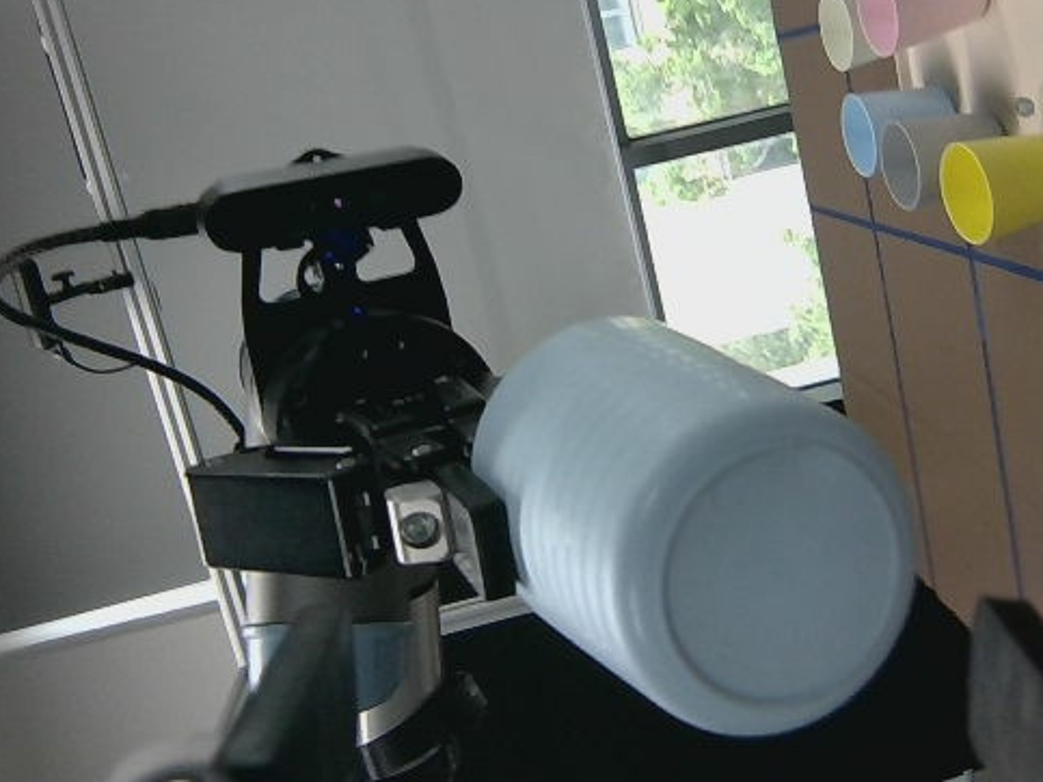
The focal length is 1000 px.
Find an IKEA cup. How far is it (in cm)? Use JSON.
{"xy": [1000, 182], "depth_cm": 69.7}
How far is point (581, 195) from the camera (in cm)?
216.1
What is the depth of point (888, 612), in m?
0.175
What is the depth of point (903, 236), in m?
1.097
